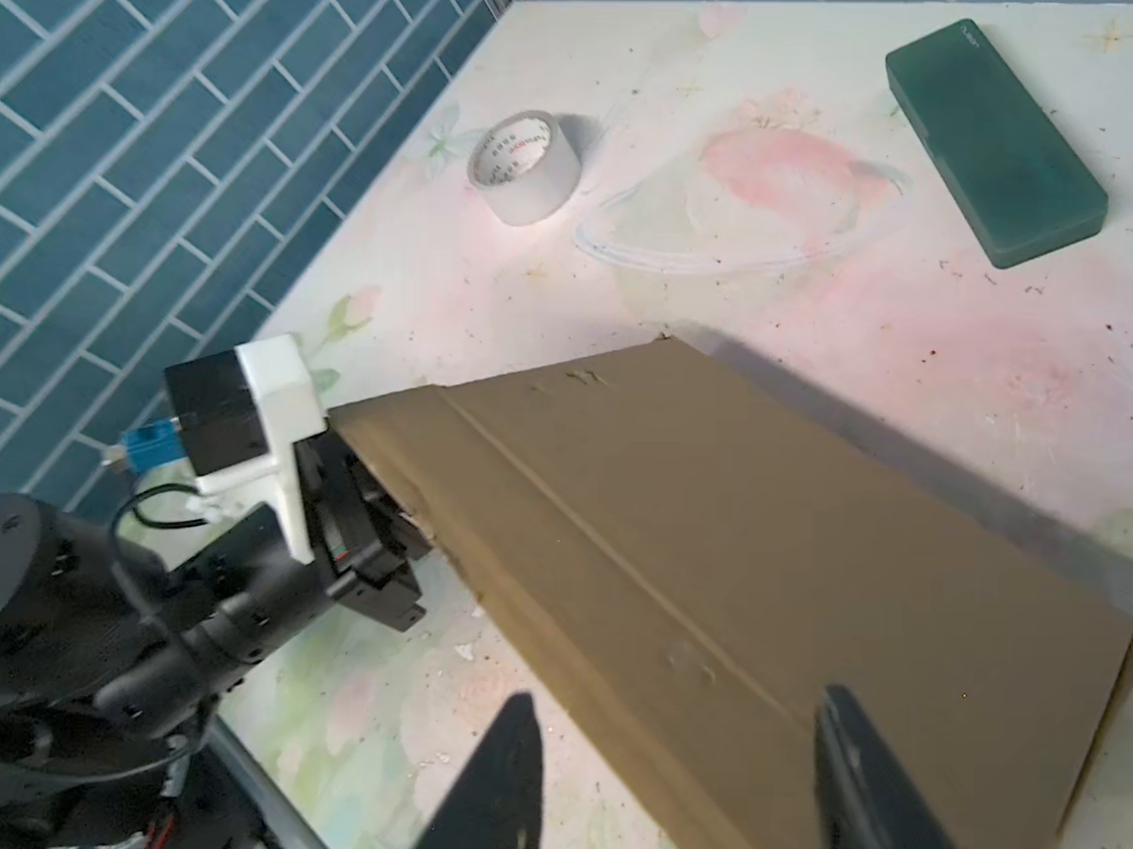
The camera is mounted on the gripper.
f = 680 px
Q1. To line the dark green block located at (1017, 177) up horizontally with the white tape roll in the image, which way should it slide, right or left?
A1. left

Q2. Taking horizontal pixel position as a number rising toward the right, does the dark green block located at (1017, 177) score higher than the white tape roll?
A2. yes

